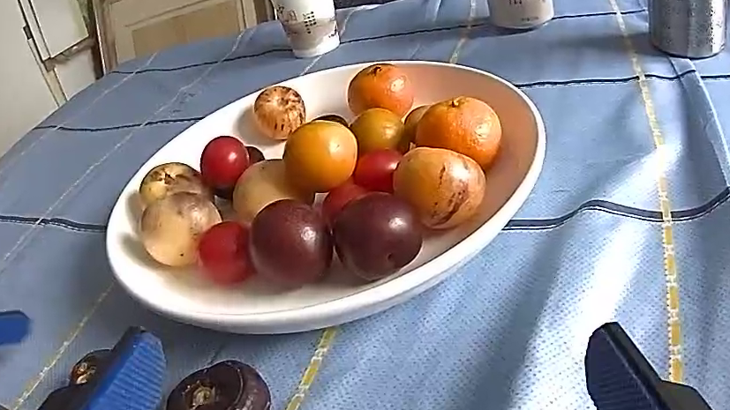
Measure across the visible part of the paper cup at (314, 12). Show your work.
True size ≈ 5.9 cm
Endpoints: (279, 21), (333, 8)
Apparent size = √((333 − 279)² + (21 − 8)²) = 56 px
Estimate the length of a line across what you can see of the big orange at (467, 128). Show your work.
True size ≈ 4.3 cm
Endpoints: (424, 113), (501, 141)
Apparent size = √((501 − 424)² + (141 − 113)²) = 82 px
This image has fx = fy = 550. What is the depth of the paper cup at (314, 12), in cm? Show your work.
Depth = focal length × true size ÷ apparent size = 550 × 5.9 ÷ 56 = 57.9 cm
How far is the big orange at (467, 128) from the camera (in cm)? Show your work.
Depth = focal length × true size ÷ apparent size = 550 × 4.3 ÷ 82 = 28.8 cm
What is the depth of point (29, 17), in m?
1.345
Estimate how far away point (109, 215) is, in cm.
38.3
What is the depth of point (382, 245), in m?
0.232
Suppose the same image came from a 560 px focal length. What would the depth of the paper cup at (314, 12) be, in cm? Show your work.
Depth = focal length × true size ÷ apparent size = 560 × 5.9 ÷ 56 = 59.0 cm
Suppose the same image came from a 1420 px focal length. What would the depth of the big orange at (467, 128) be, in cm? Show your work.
Depth = focal length × true size ÷ apparent size = 1420 × 4.3 ÷ 82 = 74.5 cm
